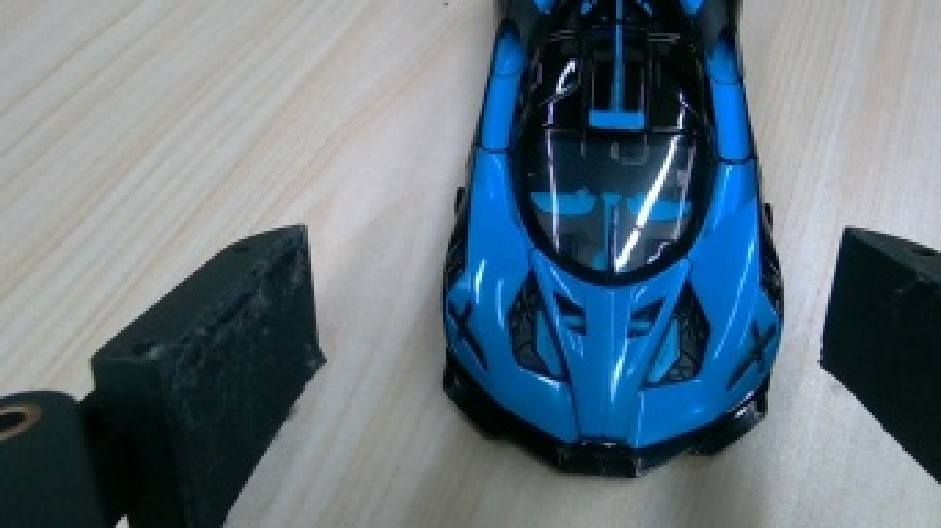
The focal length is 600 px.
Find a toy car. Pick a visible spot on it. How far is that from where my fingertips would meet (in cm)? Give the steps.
Where the fingertips would meet: pixel (568, 254), depth ≈ 11.4 cm
Toy car: pixel (612, 270), depth ≈ 12.0 cm
Ahead = object depth − fingertip depth = 12.0 − 11.4 = 0.6 cm
Right of the fingertips ≈ 0.9 cm
Down from the fingertips ≈ 0.4 cm
Total distance = √(ahead² + right² + down²) = √(0.6² + 0.9² + 0.4²) = 1.2 cm
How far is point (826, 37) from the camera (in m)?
0.180
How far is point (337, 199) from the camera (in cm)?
16.1
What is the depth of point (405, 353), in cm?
13.7
